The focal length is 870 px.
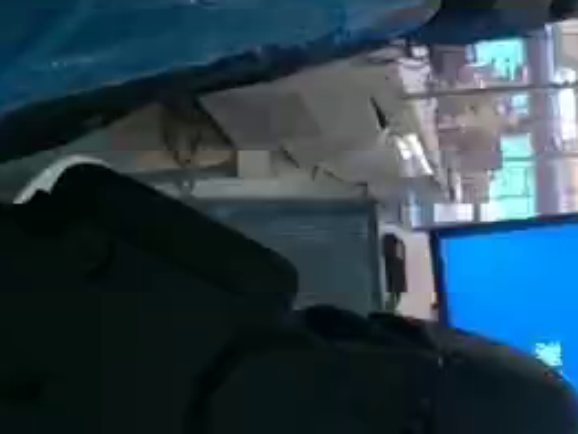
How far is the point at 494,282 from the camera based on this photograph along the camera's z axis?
164.4 centimetres

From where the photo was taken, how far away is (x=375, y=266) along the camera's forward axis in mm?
1238

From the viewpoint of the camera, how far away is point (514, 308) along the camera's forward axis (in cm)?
163.2

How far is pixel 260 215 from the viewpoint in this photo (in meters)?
1.283
